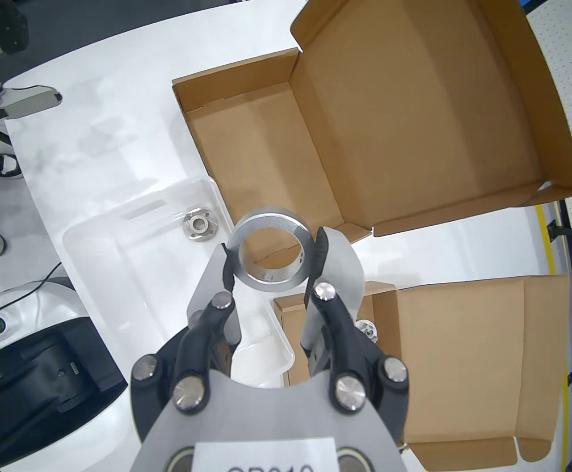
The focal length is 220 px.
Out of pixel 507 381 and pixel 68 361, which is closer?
pixel 507 381

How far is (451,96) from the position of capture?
0.20 meters

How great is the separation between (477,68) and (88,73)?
1.725 feet

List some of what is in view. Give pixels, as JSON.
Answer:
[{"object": "metal ring", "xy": [272, 277]}]

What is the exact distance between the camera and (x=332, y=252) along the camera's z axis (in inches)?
3.94

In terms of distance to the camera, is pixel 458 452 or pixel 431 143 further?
pixel 458 452

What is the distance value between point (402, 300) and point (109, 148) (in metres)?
0.54

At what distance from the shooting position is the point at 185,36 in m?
0.35

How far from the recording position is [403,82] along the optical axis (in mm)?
227

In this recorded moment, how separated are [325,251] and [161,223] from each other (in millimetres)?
325

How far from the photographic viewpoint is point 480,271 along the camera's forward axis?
502mm

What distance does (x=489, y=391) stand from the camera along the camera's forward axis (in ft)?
1.08

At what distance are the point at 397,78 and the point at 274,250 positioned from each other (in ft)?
0.97

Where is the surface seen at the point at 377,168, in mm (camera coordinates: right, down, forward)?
(132, -84, 295)

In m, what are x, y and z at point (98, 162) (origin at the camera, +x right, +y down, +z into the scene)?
(-0.290, -0.107, 0.325)

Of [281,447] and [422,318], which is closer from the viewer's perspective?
[281,447]

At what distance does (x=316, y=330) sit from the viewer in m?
0.09

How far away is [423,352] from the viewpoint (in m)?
0.36
